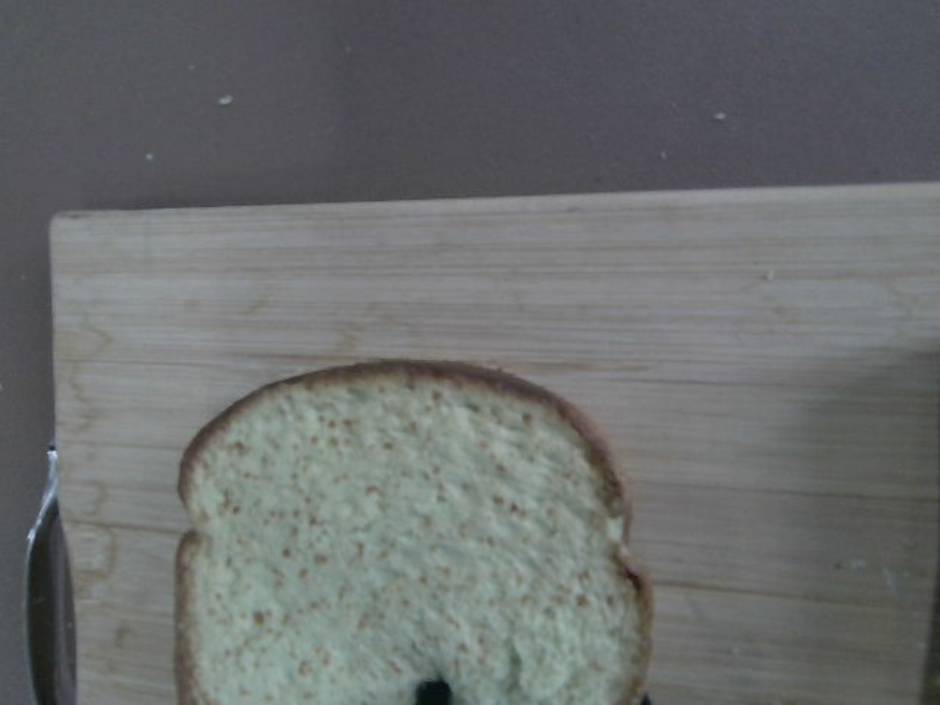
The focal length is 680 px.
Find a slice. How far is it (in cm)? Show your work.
Pixel: (413, 525)
Edges: (190, 533), (626, 533)
Apparent span = 626 - 190 = 436 px
Physical span ≈ 10.2 cm
Depth = focal length × physical span / apparent span = 680 × 10.2 / 436 = 15.9 cm
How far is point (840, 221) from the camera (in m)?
0.141
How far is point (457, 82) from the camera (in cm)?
17.7
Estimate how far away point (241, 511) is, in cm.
15.7
